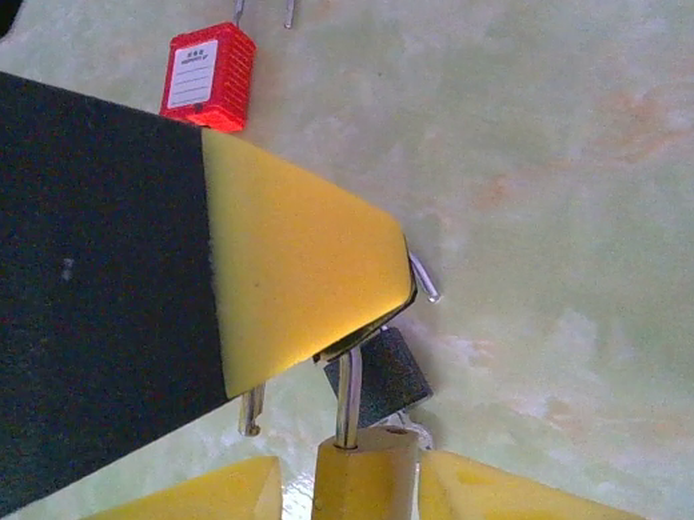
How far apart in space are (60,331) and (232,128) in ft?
0.651

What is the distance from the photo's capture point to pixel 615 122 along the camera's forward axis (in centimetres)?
17.3

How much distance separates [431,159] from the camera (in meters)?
0.202

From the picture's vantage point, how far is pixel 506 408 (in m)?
0.174

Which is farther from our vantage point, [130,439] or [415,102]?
[415,102]

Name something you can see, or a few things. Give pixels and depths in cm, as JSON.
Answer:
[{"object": "yellow padlock", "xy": [363, 508], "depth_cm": 8.7}, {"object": "red padlock", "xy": [208, 78], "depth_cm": 23.7}]

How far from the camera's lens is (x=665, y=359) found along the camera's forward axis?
155mm

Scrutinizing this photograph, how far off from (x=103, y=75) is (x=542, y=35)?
25.0 centimetres

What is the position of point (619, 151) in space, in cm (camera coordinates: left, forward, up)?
(-8.9, 17.1, 3.5)

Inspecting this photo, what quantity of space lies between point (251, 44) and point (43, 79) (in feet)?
0.592

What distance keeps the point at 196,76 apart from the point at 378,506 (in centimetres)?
21.2

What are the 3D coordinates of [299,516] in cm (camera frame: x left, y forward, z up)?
(1.9, 20.3, -10.2)

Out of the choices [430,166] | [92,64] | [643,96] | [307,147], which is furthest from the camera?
[92,64]

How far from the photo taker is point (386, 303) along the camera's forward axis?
85 millimetres

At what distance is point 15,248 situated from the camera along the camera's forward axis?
0.210 ft

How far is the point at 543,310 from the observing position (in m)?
0.174

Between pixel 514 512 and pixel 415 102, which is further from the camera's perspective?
pixel 415 102

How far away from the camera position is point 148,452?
24.5cm
